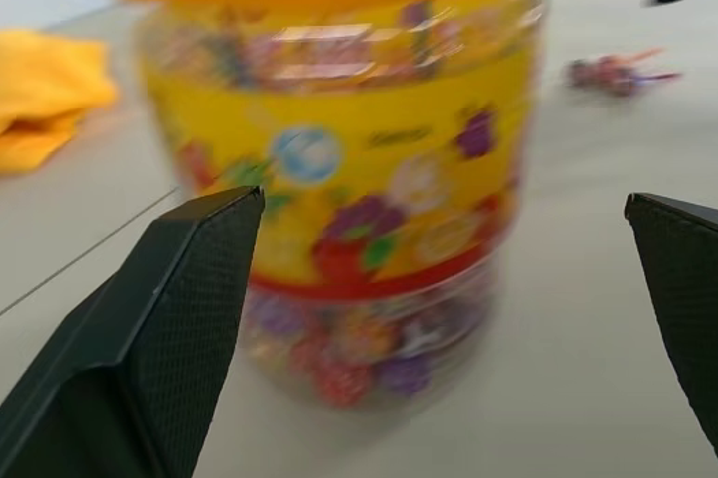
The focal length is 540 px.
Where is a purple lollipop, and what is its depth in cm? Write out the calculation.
Location: (405, 377)
Edge pixels: (378, 381), (431, 373)
Apparent size = sqrt((431 - 378)**2 + (381 - 373)**2) = 54 px
True size ~ 2.1 cm
Distance = focal length * true size / apparent size = 540 * 2.1 / 54 = 21.0 cm
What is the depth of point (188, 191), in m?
0.162
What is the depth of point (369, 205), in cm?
14.6
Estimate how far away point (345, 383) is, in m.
0.201
